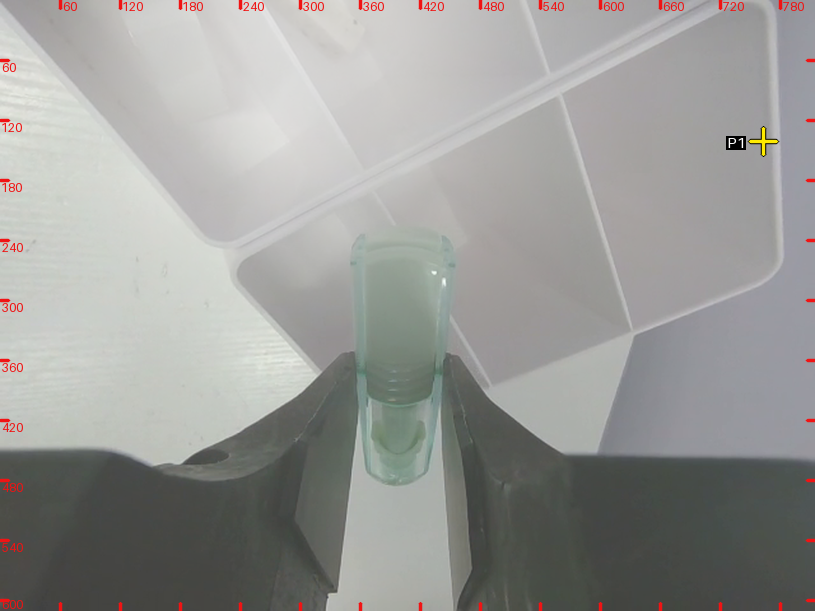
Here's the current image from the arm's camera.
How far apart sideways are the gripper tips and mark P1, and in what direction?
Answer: right: 103 mm
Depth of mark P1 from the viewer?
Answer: about 140 mm
